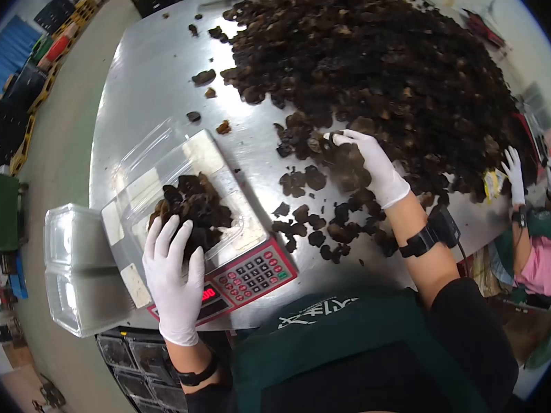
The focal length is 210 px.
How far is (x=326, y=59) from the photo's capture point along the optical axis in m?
0.387

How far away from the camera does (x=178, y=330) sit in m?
0.227

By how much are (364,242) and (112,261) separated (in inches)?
20.40

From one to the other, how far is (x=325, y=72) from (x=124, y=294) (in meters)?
0.686

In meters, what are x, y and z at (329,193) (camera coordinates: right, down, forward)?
(0.110, -0.027, 0.422)

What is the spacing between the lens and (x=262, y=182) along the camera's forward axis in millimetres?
433

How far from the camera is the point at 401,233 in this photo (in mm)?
305

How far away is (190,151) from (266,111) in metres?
0.216

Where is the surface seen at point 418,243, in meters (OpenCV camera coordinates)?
(0.228, 0.060, 0.278)

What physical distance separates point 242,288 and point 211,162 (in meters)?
0.224

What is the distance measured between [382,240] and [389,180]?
161 millimetres

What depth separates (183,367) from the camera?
244 millimetres

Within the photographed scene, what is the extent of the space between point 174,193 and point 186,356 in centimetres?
25.6

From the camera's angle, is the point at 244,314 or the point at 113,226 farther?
the point at 244,314

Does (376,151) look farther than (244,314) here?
No

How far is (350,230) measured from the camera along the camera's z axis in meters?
0.386

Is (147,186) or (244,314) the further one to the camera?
(244,314)

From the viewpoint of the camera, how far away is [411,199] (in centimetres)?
28.9

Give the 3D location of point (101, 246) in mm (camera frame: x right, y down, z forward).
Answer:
(-351, 83, 316)

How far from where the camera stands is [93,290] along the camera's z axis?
0.885ft

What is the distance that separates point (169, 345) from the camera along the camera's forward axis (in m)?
0.242
